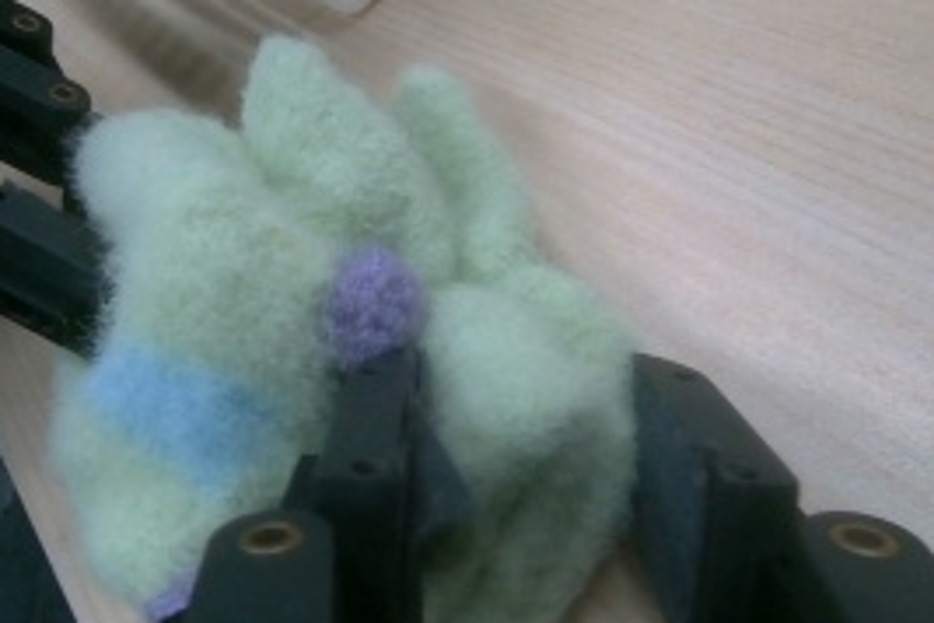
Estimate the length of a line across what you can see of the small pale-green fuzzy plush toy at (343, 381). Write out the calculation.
True size ~ 7.1 cm
Edge pixels: (88, 550), (538, 253)
Apparent size = sqrt((538 - 88)**2 + (550 - 253)**2) = 539 px
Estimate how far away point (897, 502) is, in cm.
9.6
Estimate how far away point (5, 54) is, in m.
0.143
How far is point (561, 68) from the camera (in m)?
0.152
